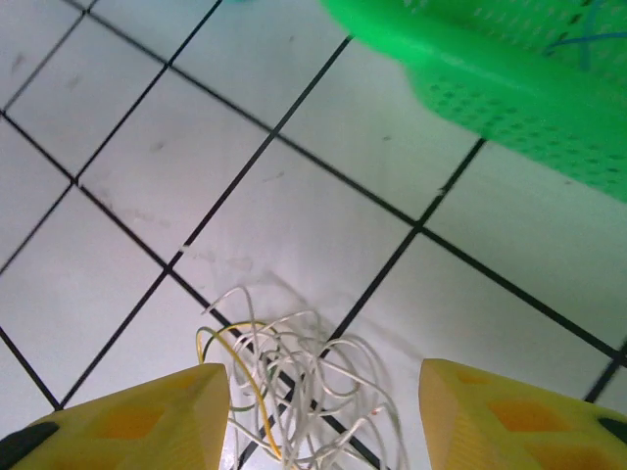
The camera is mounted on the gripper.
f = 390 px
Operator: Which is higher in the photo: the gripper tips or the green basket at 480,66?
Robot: The green basket at 480,66.
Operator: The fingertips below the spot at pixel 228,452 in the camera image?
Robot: No.
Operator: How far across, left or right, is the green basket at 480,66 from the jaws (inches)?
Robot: Right: 1.7 in.
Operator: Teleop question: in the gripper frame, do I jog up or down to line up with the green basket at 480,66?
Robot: Up.
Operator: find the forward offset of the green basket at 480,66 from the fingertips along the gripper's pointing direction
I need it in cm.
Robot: 4.5 cm.
